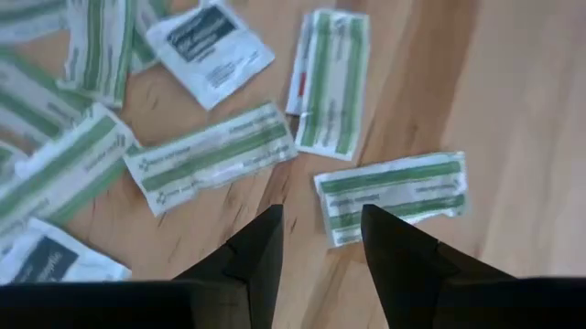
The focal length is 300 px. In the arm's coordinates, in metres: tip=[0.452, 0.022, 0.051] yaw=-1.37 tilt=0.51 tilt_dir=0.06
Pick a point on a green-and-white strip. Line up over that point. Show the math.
Green-and-white strip: at (394, 197)
Where the gripper would land: (309, 212)
Gap right in the picture ≈ 0.050 m
Gap up in the picture ≈ 0.009 m
Picture right, in the arm's axes = (cos(yaw), sin(yaw)) = (cos(-1.37), sin(-1.37)) = (0.199, -0.980)
Picture up, in the arm's axes = (-sin(yaw), cos(yaw)) = (0.980, 0.199)
Move = gap right × picture right + gap up × picture up = 0.050 × (0.199, -0.980) + 0.009 × (0.980, 0.199) = (0.019, -0.047) m
New position = tip + move = (0.452, 0.022) + (0.019, -0.047) = (0.471, -0.025) m
Distance to move = √(0.019² + (-0.047)²) = 0.051 m
Lined up already (within 0.02 m)? 0.051 ≥ 0.02, so no
